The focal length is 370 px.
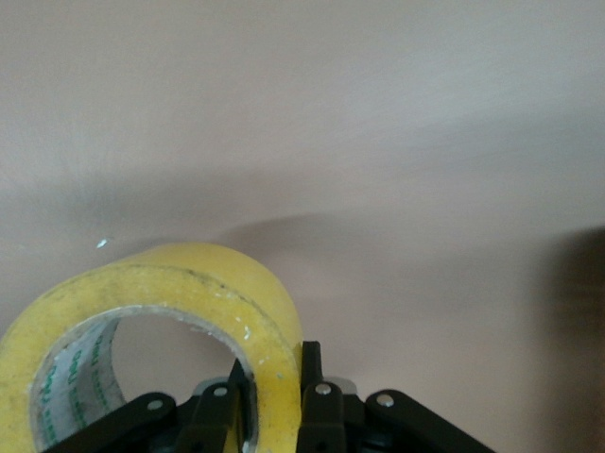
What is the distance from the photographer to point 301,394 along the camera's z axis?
0.122 meters

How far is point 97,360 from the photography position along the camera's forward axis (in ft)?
0.535

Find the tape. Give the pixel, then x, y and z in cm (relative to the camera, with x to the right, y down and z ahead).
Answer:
[190, 288], at (-3.6, 1.9, 11.6)

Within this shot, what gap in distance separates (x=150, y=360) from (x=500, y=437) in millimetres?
229

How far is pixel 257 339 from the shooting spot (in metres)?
0.119

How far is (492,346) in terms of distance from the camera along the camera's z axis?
0.742 feet

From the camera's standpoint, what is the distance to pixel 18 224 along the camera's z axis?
0.651ft

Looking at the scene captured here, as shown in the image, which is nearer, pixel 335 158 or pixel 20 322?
pixel 20 322

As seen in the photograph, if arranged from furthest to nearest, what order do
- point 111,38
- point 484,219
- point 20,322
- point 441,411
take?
point 441,411
point 484,219
point 111,38
point 20,322

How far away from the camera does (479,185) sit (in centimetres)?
20.6

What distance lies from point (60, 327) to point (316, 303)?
0.433 ft

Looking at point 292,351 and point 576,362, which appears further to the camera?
point 576,362

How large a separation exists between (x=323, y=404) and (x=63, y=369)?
0.317 feet

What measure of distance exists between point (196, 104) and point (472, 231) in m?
0.169

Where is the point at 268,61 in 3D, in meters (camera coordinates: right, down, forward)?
(-0.019, -0.086, 0.189)

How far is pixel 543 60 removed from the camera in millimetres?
194

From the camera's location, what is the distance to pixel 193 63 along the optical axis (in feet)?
0.613

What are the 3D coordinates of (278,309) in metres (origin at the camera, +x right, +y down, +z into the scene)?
(-0.010, 0.031, 0.139)
